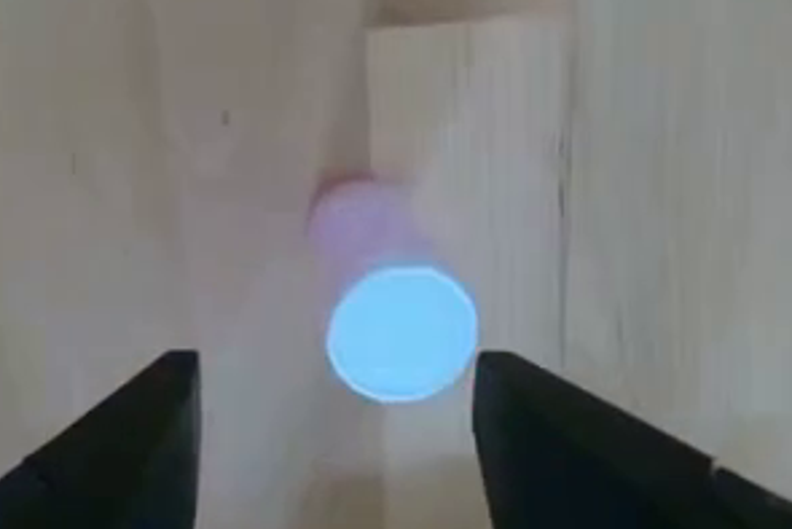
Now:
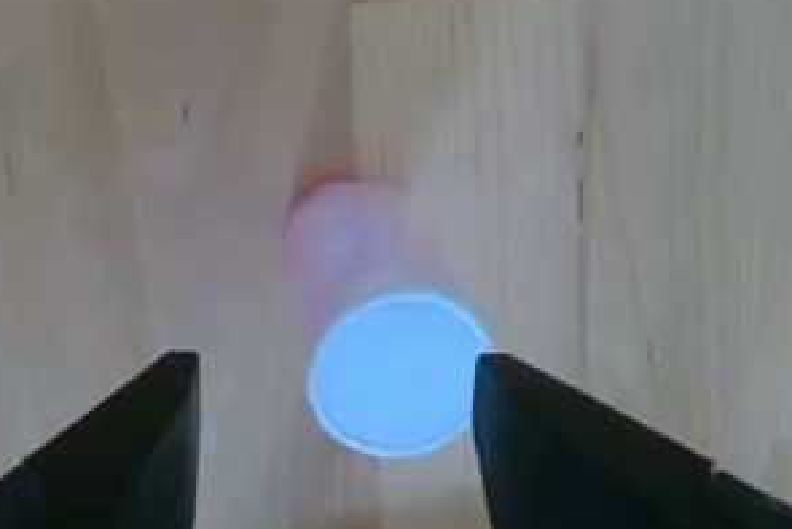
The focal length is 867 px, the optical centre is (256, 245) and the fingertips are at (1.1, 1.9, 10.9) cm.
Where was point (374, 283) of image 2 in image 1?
[384, 260]
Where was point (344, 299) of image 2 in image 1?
[359, 280]
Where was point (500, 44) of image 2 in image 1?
[494, 65]
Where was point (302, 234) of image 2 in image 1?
[323, 225]
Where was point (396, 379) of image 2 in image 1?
[402, 337]
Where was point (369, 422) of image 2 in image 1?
[378, 373]
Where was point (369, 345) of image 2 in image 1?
[380, 314]
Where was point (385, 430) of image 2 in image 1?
[392, 379]
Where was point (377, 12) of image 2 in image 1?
[389, 38]
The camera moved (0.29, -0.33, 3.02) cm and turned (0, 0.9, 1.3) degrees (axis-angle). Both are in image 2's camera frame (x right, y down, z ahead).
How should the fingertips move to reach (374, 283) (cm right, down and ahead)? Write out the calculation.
Match in image 1: (384, 260)
Lens distortion: small
Corrected for the turn = (384, 260) rotated by (0, -0.9, -1.3) degrees = (370, 257)
Disparity in y = 257 - 283 = -26 px
Pixels from centre = 257 - 245 = 12 px
Depth = (focal length * move down - pixels from centre * move ahead) / disparity = (867 * (-0.33) - 12 * 3.02) / (-26) = (-286.11 - 36.24) / (-26) = -322.35 / (-26) = 12.4 cm
Right of the camera = (x - centre x) * depth / focal length = (374 - 256) * 12.4 / 867 = 1.7 cm
Down from the camera = (y - centre y) * depth / focal length = (283 - 245) * 12.4 / 867 = 0.5 cm
From the fingertips = (right, down, depth) - fingertips = (1.7, 0.5, 12.4) - (1.1, 1.9, 10.9) = (0.6, -1.4, 1.5) cm
If I closed now, would that point be between the fingertips? no
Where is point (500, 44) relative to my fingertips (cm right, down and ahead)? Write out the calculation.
Match in image 1: (494, 65)
Lens distortion: small
Corrected for the turn = (494, 65) rotated by (0, -0.9, -1.3) degrees = (475, 61)
Disparity in x = 475 - 500 = -25 px
Pixels from centre = 475 - 256 = 219 px
Depth = (focal length * move right - pixels from centre * move ahead) / disparity = (867 * 0.29 - 219 * 3.02) / (-25) = (251.43 - 661.38) / (-25) = -409.95 / (-25) = 16.4 cm
Right of the camera = (x - centre x) * depth / focal length = (500 - 256) * 16.4 / 867 = 4.6 cm
Down from the camera = (y - centre y) * depth / focal length = (44 - 245) * 16.4 / 867 = -3.8 cm
From the fingertips = (right, down, depth) - fingertips = (4.6, -3.8, 16.4) - (1.1, 1.9, 10.9) = (3.5, -5.7, 5.5) cm
If I closed now, would that point be between the fingertips? no
